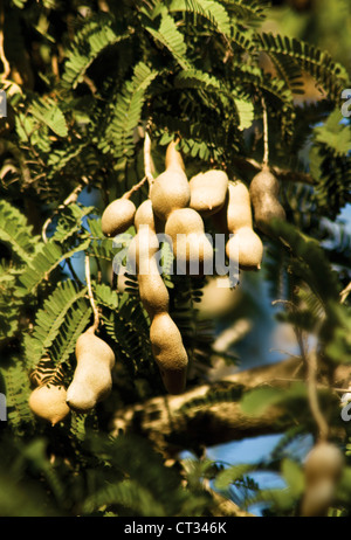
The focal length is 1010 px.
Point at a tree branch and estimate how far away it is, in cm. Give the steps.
Pixel: (205, 419)
Opposite edges: (114, 433), (294, 369)
Apparent size = √((294 - 114)² + (433 - 369)²) = 191 px
Actual size ≈ 20.0 cm
Depth = focal length × actual size / apparent size = 1010 × 20.0 / 191 = 105.8 cm
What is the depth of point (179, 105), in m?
0.925
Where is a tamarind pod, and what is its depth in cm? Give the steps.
Pixel: (90, 373)
Opposite edges: (83, 412), (96, 336)
Apparent size = √((96 - 83)² + (412 - 336)²) = 77 px
Actual size ≈ 6.0 cm
Depth = focal length × actual size / apparent size = 1010 × 6.0 / 77 = 78.7 cm
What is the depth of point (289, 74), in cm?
97.3
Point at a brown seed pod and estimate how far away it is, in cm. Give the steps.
Pixel: (240, 228)
Opposite edges: (231, 181), (248, 269)
Apparent size = √((248 - 231)² + (269 - 181)²) = 90 px
Actual size ≈ 7.5 cm
Depth = focal length × actual size / apparent size = 1010 × 7.5 / 90 = 84.2 cm
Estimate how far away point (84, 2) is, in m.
1.030
